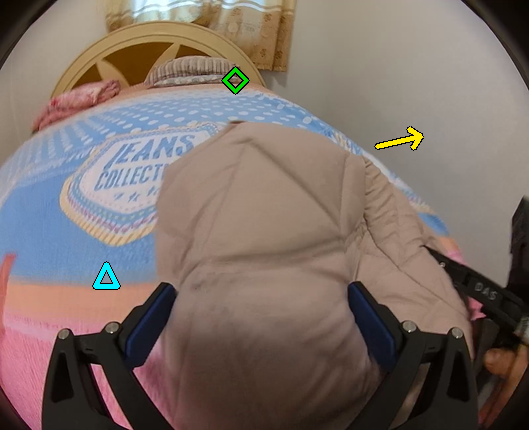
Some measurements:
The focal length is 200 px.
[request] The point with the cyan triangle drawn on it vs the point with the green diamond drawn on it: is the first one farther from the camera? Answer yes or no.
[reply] no
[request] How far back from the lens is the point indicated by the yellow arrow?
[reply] approx. 832mm
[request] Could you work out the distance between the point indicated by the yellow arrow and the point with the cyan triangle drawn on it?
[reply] approx. 1433mm
